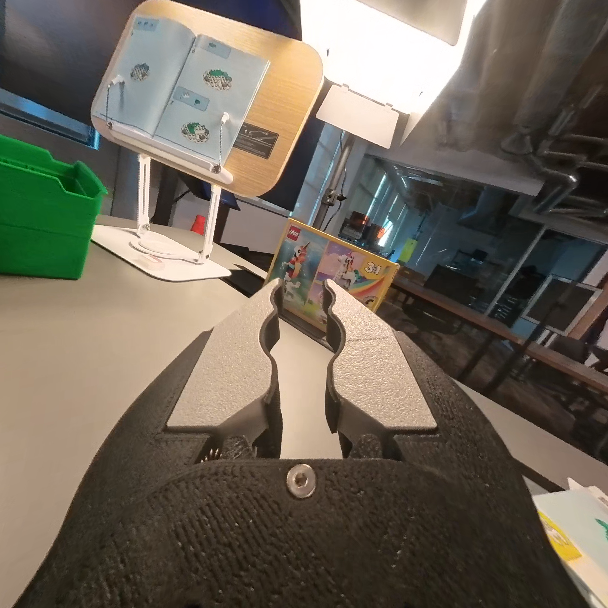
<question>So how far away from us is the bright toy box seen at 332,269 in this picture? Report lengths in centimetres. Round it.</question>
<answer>39 cm</answer>
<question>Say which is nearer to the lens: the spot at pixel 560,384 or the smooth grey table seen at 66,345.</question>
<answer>The smooth grey table seen at 66,345</answer>
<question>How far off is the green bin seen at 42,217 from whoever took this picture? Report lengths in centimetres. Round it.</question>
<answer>23 cm</answer>
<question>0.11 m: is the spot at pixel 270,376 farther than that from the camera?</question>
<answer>No</answer>
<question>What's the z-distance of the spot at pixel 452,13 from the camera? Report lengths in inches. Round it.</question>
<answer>12 in</answer>
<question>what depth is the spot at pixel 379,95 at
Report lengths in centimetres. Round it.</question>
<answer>52 cm</answer>
